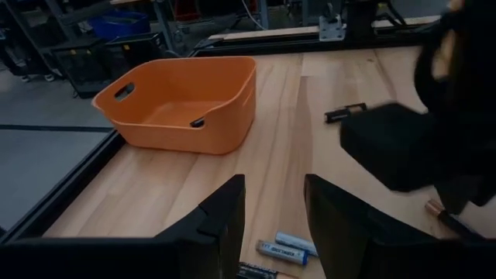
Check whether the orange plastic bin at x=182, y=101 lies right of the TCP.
nope
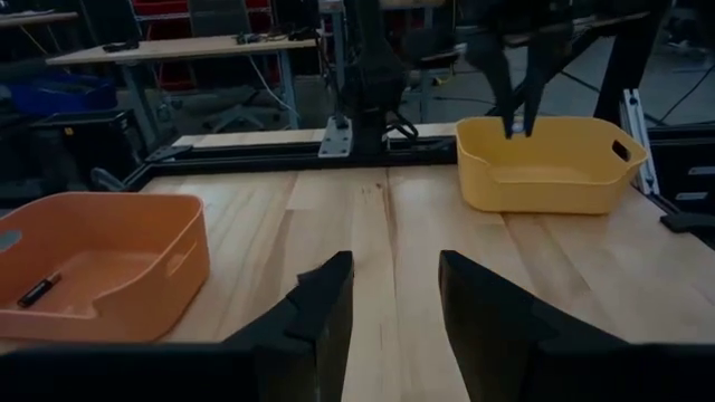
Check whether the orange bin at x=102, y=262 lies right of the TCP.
nope
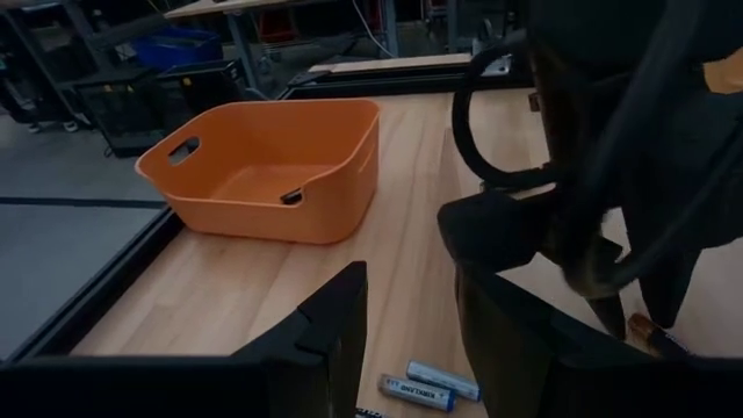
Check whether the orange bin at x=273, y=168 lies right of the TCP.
nope
